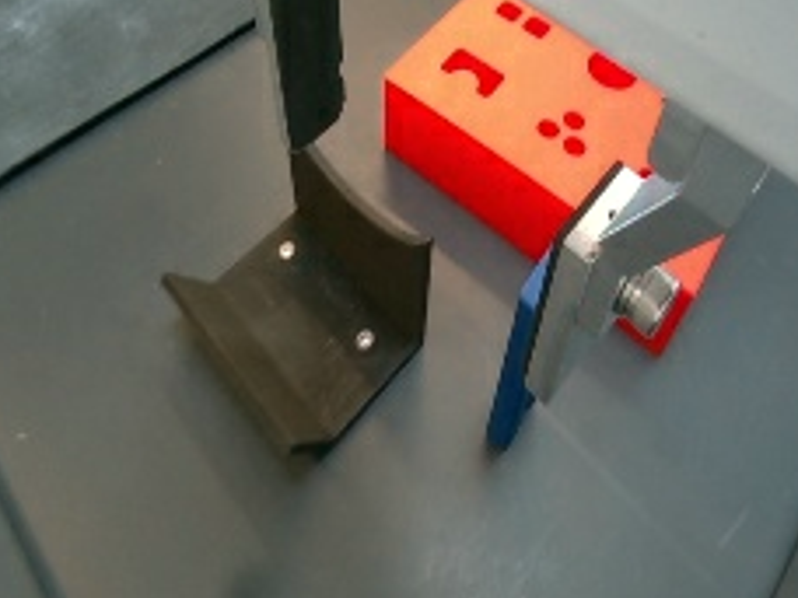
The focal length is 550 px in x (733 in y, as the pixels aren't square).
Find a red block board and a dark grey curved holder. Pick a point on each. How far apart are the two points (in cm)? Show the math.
Red block board: at (502, 106), depth ≈ 37.3 cm
Dark grey curved holder: at (292, 333), depth ≈ 34.1 cm
Gap in the image plane ≈ 18.0 cm
Depth gap = 37.3 - 34.1 = 3.2 cm
Distance = √(gap in the image plane² + depth gap²) = √(18.0² + 3.2²) = 18.3 cm
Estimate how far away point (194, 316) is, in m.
0.308
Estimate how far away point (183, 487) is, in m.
0.304
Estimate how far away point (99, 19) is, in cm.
43.0
